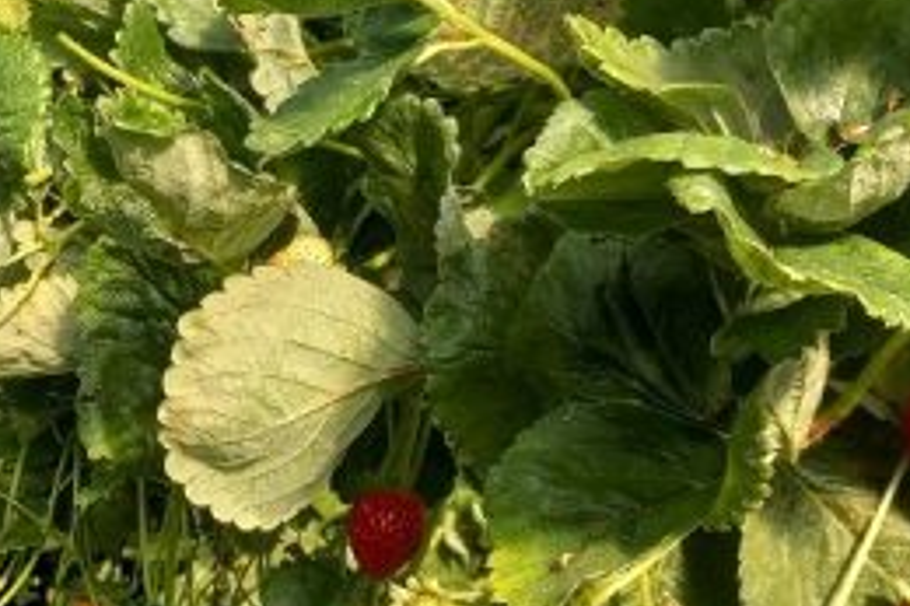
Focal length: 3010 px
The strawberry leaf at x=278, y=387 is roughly 8 centimetres across.
